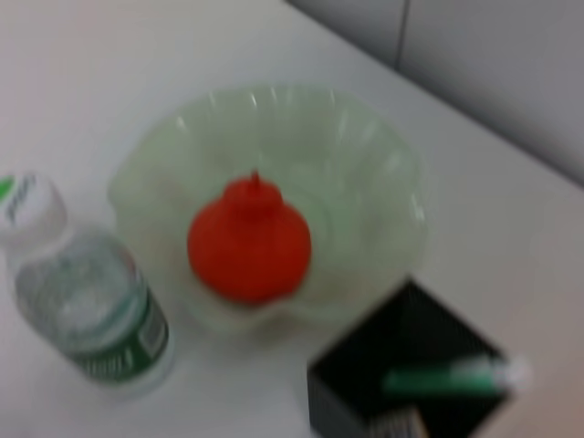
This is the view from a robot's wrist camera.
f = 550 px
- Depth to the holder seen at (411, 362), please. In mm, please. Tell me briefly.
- Estimated at 249 millimeters.
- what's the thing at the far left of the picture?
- a clear bottle with a white cap
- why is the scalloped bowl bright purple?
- the bowl isn't purple, it's a pale green.
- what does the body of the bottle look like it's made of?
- clear plastic
